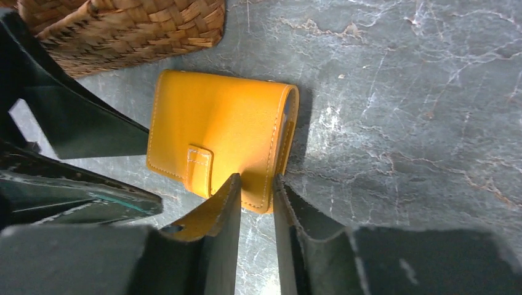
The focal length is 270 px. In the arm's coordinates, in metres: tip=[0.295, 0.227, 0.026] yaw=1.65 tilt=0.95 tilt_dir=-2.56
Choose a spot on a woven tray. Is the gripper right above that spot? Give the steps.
Woven tray: pixel (100, 35)
Going straight down, the gripper lands at: (274, 173)
Error right in the picture ~ -0.089 m
Error up in the picture ~ 0.084 m
Picture right, in the arm's axes = (cos(yaw), sin(yaw)) = (cos(1.65), sin(1.65)) = (-0.079, 0.997)
Picture up, in the arm's axes = (-sin(yaw), cos(yaw)) = (-0.997, -0.079)
Move = error right * picture right + error up * picture up = -0.089 * (-0.079, 0.997) + 0.084 * (-0.997, -0.079) = (-0.077, -0.095) m
Target = tip + move = (0.295, 0.227) + (-0.077, -0.095) = (0.218, 0.132) m
Length of the move = sqrt((-0.077)**2 + (-0.095)**2) = 0.122 m
Lined up (within 0.02 m)? 0.122 >= 0.02, so no
